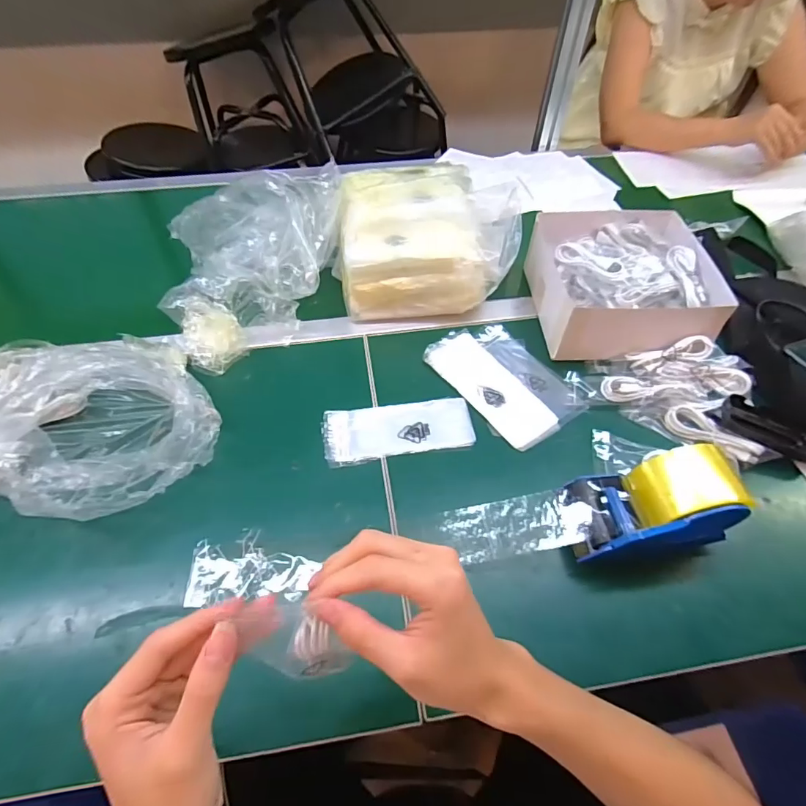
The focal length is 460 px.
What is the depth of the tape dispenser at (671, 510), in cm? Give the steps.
Opposite edges: (572, 549), (751, 499)
True size: about 17.6 cm
Apparent size = sqrt((751 - 572)^2 + (549 - 499)^2) = 186 px
Depth = focal length * true size / apparent size = 460 * 17.6 / 186 = 43.5 cm
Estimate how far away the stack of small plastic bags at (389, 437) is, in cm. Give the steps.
Opposite edges: (323, 440), (471, 423)
True size: about 17.6 cm
Apparent size = sqrt((471 - 323)^2 + (440 - 423)^2) = 149 px
Depth = focal length * true size / apparent size = 460 * 17.6 / 149 = 54.3 cm
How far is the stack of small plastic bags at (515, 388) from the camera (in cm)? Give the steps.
Opposite edges: (452, 332), (554, 433)
True size: about 18.2 cm
Apparent size = sqrt((554 - 452)^2 + (433 - 332)^2) = 144 px
Depth = focal length * true size / apparent size = 460 * 18.2 / 144 = 58.1 cm
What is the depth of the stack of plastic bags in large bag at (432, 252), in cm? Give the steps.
Opposite edges: (338, 239), (521, 239)
True size: about 26.6 cm
Apparent size = 521 - 338 = 183 px
Depth = focal length * true size / apparent size = 460 * 26.6 / 183 = 66.9 cm
